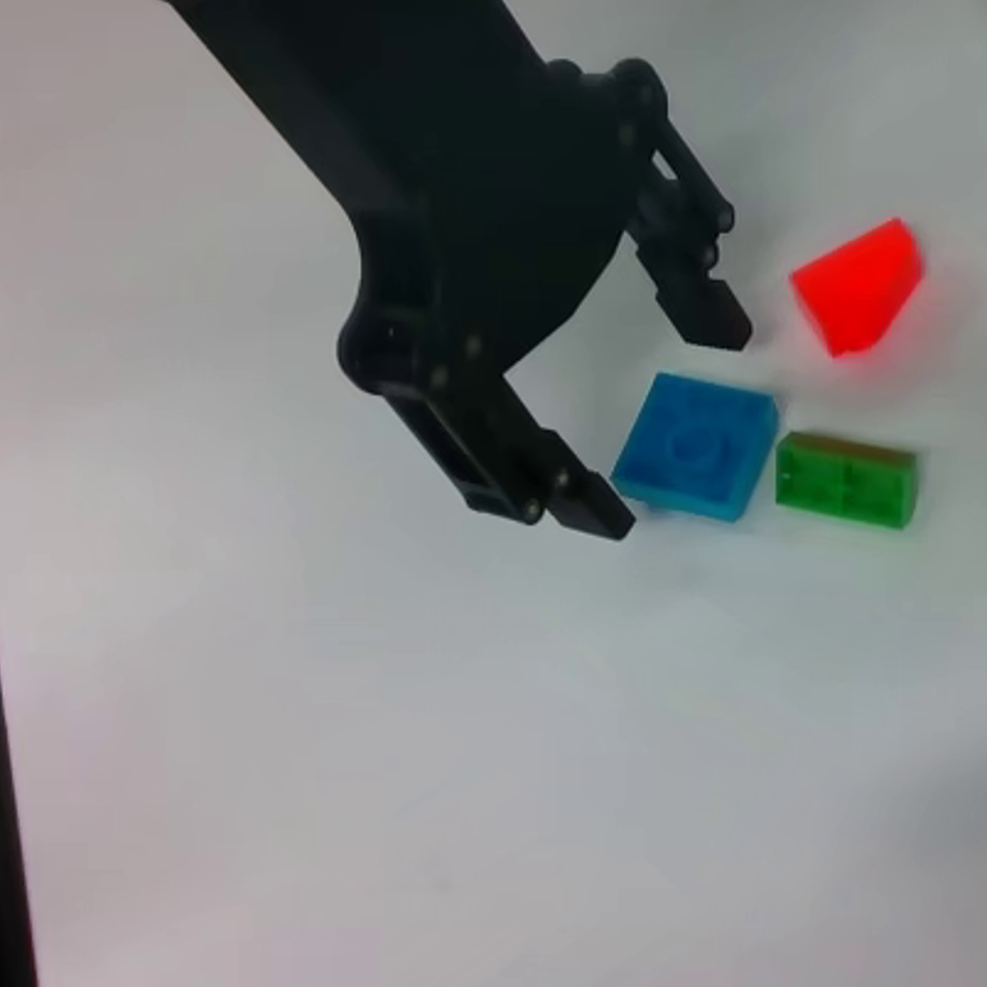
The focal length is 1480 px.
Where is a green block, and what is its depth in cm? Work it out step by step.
Location: (833, 477)
Opposite edges: (780, 466), (915, 493)
Size in the image = √((915 − 780)² + (493 − 466)²) = 138 px
Physical size ≈ 3.2 cm
Depth = focal length × physical size ÷ size in the image = 1480 × 3.2 ÷ 138 = 34.3 cm
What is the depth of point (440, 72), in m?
0.249
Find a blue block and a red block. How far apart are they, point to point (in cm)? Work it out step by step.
Blue block: at (703, 435), depth ≈ 35.9 cm
Red block: at (855, 288), depth ≈ 36.4 cm
Difference in the image plane ≈ 5.2 cm
Depth difference = 36.4 − 35.9 = 0.5 cm
Total distance = √(difference in the image plane² + depth difference²) = √(5.2² + 0.5²) = 5.2 cm
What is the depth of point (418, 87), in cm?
24.7
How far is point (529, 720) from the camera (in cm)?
34.2
